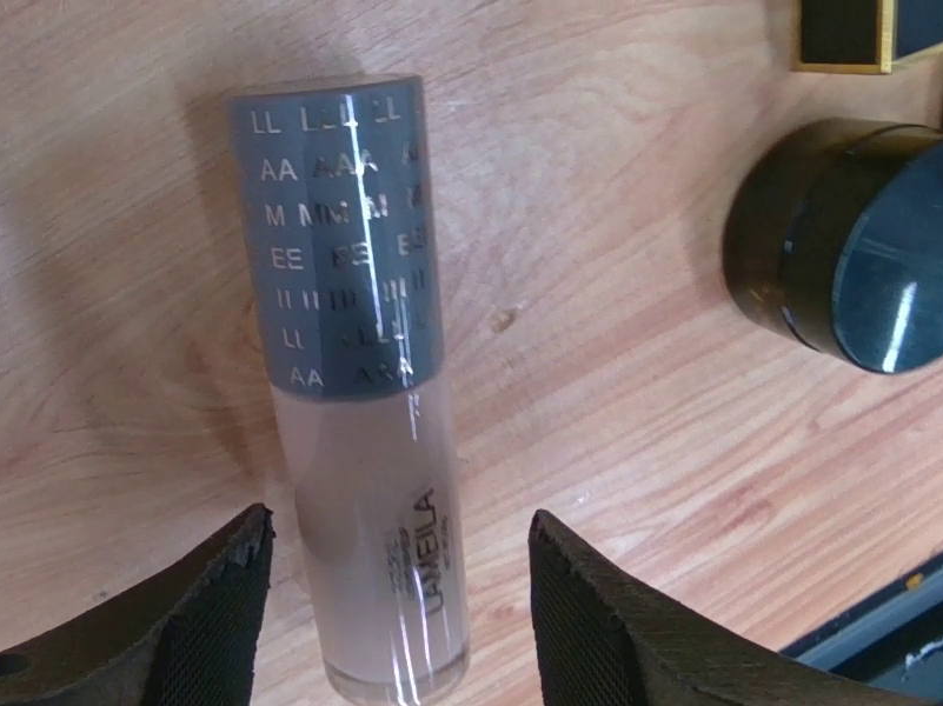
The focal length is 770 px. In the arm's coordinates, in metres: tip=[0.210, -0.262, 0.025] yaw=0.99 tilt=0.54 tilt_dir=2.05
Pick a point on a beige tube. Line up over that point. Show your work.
Beige tube: at (363, 513)
Going straight down, the gripper lands at: (398, 529)
Error right in the image ≈ -0.010 m
Error up in the image ≈ 0.013 m
Image right, in the arm's axes = (cos(yaw), sin(yaw)) = (cos(0.99), sin(0.99)) = (0.549, 0.836)
Image up, in the arm's axes = (-sin(yaw), cos(yaw)) = (-0.836, 0.549)
Move = error right * image right + error up * image up = -0.010 * (0.549, 0.836) + 0.013 * (-0.836, 0.549) = (-0.016, -0.001) m
Target = tip + move = (0.210, -0.262) + (-0.016, -0.001) = (0.194, -0.263) m
Length of the move = sqrt((-0.016)^2 + (-0.001)^2) = 0.016 m
Lined up before the move (within 0.02 m)? 0.016 < 0.02, so yes
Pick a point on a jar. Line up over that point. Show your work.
Jar: at (884, 239)
Going straight down, the gripper lands at: (398, 529)
Error right in the image ≈ 0.086 m
Error up in the image ≈ 0.054 m
Image right, in the arm's axes = (cos(yaw), sin(yaw)) = (cos(0.99), sin(0.99)) = (0.549, 0.836)
Image up, in the arm's axes = (-sin(yaw), cos(yaw)) = (-0.836, 0.549)
Move = error right * image right + error up * image up = 0.086 * (0.549, 0.836) + 0.054 * (-0.836, 0.549) = (0.002, 0.102) m
Target = tip + move = (0.210, -0.262) + (0.002, 0.102) = (0.212, -0.160) m
Length of the move = sqrt(0.002^2 + 0.102^2) = 0.102 m
Lined up before the move (within 0.02 m)? 0.102 >= 0.02, so no
